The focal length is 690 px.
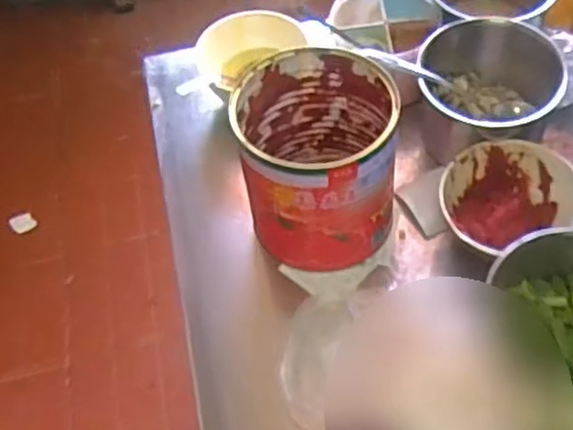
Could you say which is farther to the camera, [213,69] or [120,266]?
[120,266]

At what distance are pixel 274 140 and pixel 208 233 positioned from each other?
0.418 ft

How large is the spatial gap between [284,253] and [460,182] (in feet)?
0.657

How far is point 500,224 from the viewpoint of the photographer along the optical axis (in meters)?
0.665

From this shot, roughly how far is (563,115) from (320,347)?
41.5 centimetres

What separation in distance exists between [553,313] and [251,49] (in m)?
0.471

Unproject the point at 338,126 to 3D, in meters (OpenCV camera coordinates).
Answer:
(0.058, -0.096, 0.756)

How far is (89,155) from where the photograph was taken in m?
1.908

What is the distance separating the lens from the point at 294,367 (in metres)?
0.640

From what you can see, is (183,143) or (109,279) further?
(109,279)

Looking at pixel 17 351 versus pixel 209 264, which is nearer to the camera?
pixel 209 264

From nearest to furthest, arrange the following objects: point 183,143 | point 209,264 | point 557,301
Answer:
point 557,301
point 209,264
point 183,143

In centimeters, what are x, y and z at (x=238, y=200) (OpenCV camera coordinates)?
(-5.2, -1.5, 78.5)

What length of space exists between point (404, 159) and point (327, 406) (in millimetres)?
325

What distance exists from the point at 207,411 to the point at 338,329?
149mm

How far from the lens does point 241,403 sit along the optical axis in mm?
656

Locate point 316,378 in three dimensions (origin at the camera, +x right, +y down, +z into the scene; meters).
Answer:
(0.028, 0.153, 0.634)

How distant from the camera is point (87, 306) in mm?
1587

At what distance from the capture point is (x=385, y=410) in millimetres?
612

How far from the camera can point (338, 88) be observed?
709 millimetres

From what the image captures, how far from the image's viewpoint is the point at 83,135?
6.404 feet

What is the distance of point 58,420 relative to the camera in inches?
57.08

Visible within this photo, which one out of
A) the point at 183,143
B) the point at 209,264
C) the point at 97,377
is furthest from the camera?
the point at 97,377
